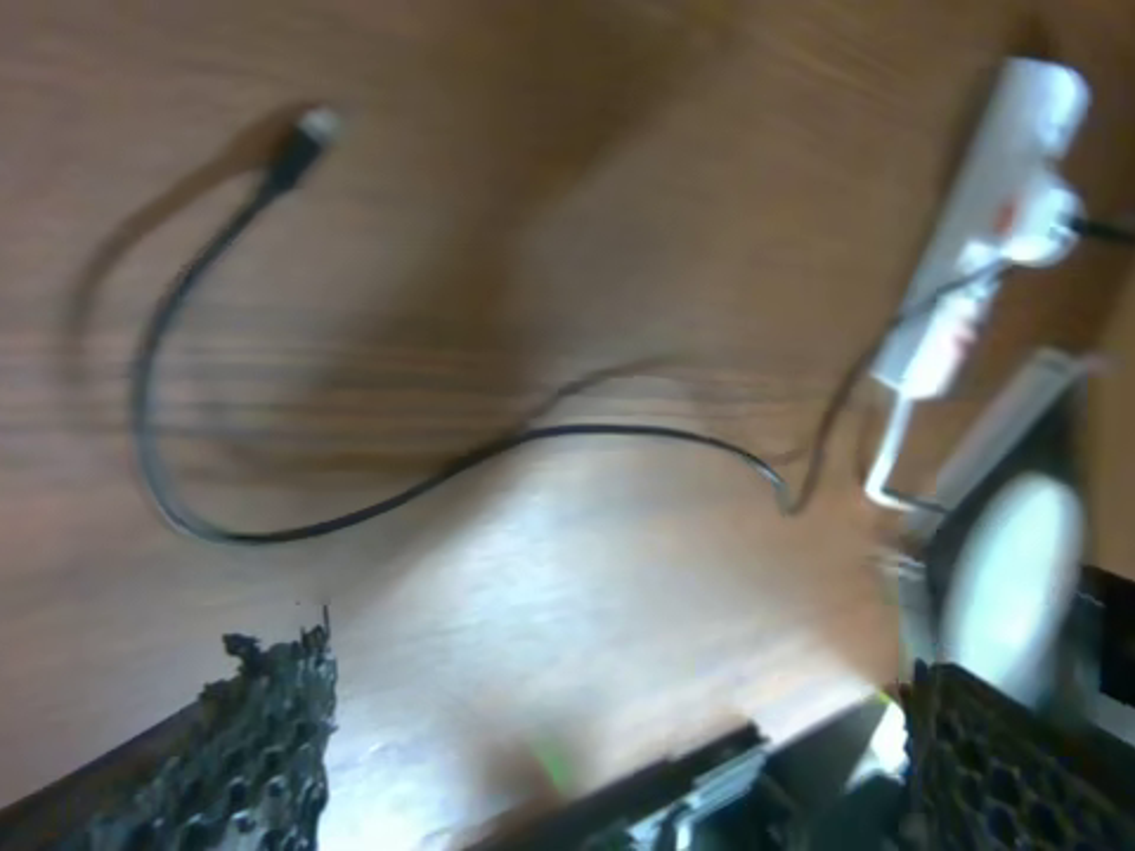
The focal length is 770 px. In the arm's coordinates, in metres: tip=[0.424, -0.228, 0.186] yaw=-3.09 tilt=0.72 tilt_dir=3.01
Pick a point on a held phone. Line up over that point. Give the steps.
Held phone: at (1008, 568)
Spot straight below the gripper: (190, 259)
Gap right in the image ≈ 0.112 m
Gap up in the image ≈ -0.044 m
Image right, in the arm's axes = (cos(yaw), sin(yaw)) = (cos(-3.09), sin(-3.09)) = (-0.999, -0.052)
Image up, in the arm's axes = (-sin(yaw), cos(yaw)) = (0.052, -0.999)
Move = gap right × image right + gap up × image up = 0.112 × (-0.999, -0.052) + (-0.044) × (0.052, -0.999) = (-0.114, 0.038) m
Target = tip + move = (0.424, -0.228) + (-0.114, 0.038) = (0.310, -0.190) m
Distance to move = √((-0.114)² + 0.038²) = 0.120 m
Already lined up (within 0.02 m)? 0.120 ≥ 0.02, so no
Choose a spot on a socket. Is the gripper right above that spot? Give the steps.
Socket: at (989, 192)
Spot straight below the gripper: (190, 259)
Gap right in the image ≈ 0.407 m
Gap up in the image ≈ -0.046 m (measured parallel to the ground, though from here the point appears above the landing spot)
Image right, in the arm's axes = (cos(yaw), sin(yaw)) = (cos(-3.09), sin(-3.09)) = (-0.999, -0.052)
Image up, in the arm's axes = (-sin(yaw), cos(yaw)) = (0.052, -0.999)
Move = gap right × image right + gap up × image up = 0.407 × (-0.999, -0.052) + (-0.046) × (0.052, -0.999) = (-0.409, 0.025) m
Target = tip + move = (0.424, -0.228) + (-0.409, 0.025) = (0.015, -0.203) m
Distance to move = √((-0.409)² + 0.025²) = 0.410 m
Lined up (within 0.02 m)? 0.410 ≥ 0.02, so no
